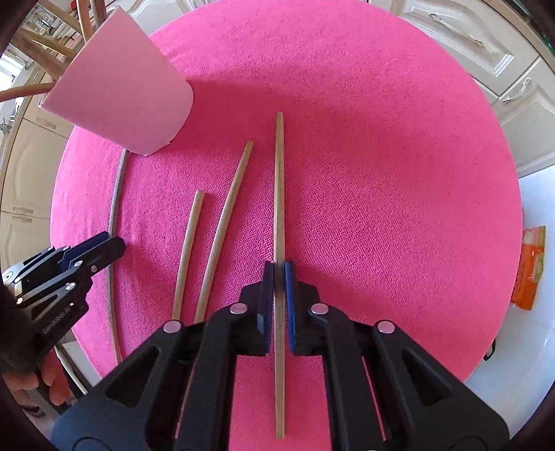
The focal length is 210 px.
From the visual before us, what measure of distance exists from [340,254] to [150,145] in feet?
0.53

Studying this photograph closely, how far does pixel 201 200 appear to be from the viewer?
0.14 metres

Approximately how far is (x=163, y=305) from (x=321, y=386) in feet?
0.44

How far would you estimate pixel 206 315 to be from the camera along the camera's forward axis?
5.18 inches

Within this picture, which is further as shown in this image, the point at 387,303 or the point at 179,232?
the point at 179,232

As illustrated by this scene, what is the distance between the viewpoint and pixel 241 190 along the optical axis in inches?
5.39

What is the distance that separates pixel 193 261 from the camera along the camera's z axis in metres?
0.14

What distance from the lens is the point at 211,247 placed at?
0.14m

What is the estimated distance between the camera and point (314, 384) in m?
0.12

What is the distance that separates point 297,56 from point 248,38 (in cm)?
5.9

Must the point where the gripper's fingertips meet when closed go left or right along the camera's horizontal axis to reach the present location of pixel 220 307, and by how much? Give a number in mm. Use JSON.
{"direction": "left", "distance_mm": 41}

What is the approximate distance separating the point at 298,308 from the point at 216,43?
23.6 cm

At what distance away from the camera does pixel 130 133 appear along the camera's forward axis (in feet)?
0.40

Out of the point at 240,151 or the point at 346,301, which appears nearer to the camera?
the point at 346,301

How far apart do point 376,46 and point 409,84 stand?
1.97 inches

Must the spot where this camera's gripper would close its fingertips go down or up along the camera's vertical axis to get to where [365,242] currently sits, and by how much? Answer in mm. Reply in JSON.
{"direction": "up", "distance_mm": 19}

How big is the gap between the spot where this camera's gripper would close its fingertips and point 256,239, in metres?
0.03

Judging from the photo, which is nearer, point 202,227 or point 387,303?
point 387,303

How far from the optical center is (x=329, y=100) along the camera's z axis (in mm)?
135

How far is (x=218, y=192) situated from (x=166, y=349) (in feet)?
0.34

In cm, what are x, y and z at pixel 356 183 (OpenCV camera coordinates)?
(4.8, -1.9, 12.7)

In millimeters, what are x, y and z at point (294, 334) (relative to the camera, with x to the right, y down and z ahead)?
(6, 45, 70)

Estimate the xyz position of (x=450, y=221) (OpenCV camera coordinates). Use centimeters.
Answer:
(11.9, 0.6, 11.4)

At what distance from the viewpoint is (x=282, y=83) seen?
0.14m

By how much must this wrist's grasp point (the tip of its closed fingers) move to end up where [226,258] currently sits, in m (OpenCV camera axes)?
(-0.035, -0.007, 0.004)
